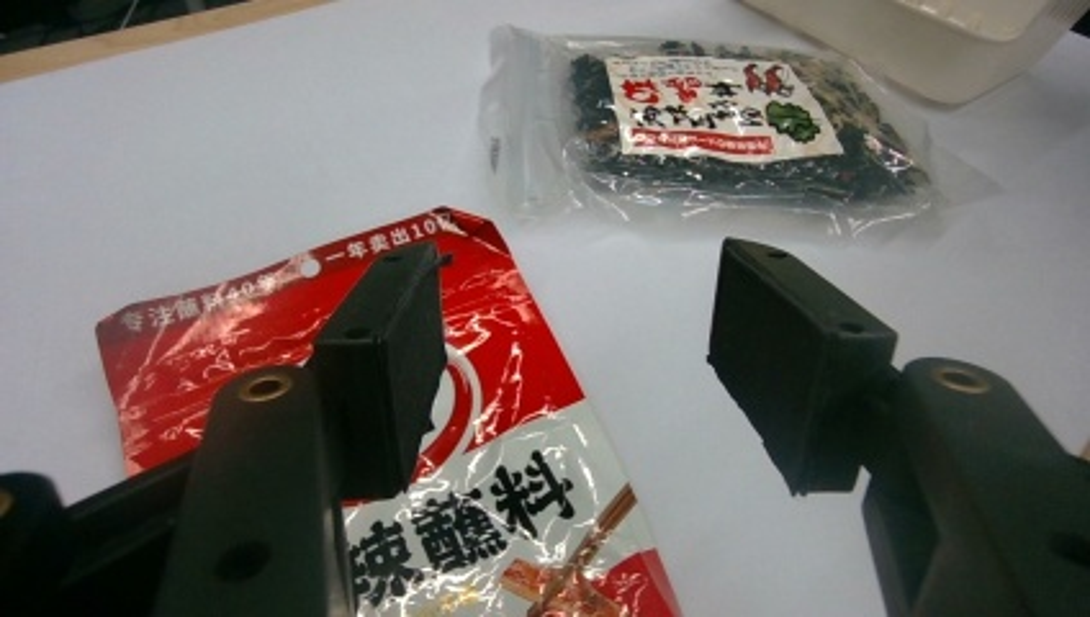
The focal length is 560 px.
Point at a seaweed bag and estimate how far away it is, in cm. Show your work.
Location: (651, 129)
Endpoints: (480, 120), (927, 144)
Size in pixels = √((927 − 480)² + (144 − 120)²) = 448 px
Physical size ≈ 26.4 cm
Depth = focal length × physical size ÷ size in pixels = 560 × 26.4 ÷ 448 = 33.0 cm
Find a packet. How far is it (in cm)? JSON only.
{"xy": [512, 536], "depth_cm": 18.2}
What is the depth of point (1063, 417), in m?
0.238
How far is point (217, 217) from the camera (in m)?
0.270
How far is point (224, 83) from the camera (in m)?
0.338
